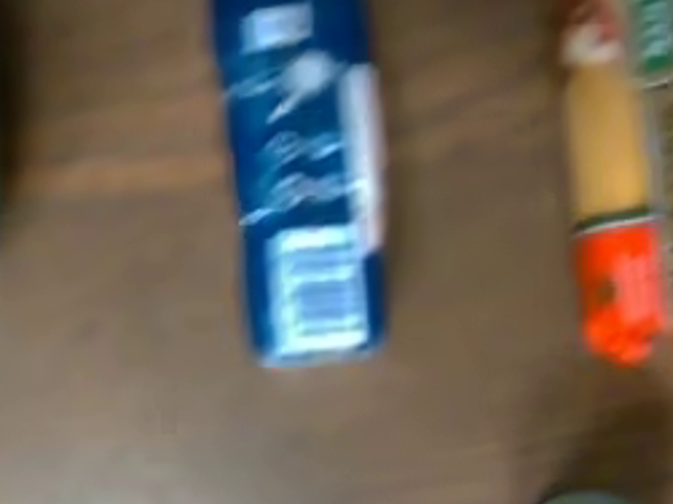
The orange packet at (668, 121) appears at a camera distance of 37.3 centimeters.
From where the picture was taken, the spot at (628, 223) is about 37.6 centimeters away.
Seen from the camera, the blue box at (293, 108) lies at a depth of 34.4 centimeters.
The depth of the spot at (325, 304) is 33.3 centimeters.
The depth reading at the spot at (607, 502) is 37.1 centimeters.
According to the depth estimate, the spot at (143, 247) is 40.6 centimeters from the camera.
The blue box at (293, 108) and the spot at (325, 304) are 7.7 centimeters apart.
